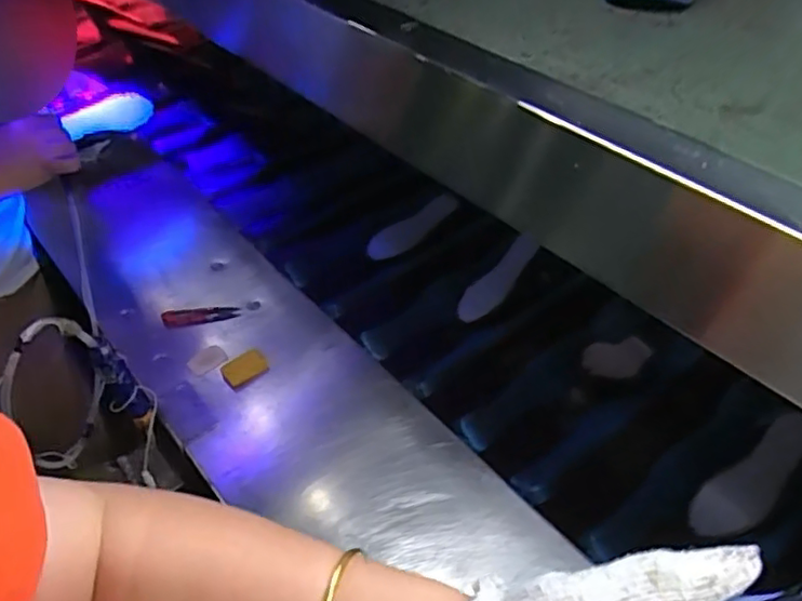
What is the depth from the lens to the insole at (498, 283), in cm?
92.9
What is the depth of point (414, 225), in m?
1.034
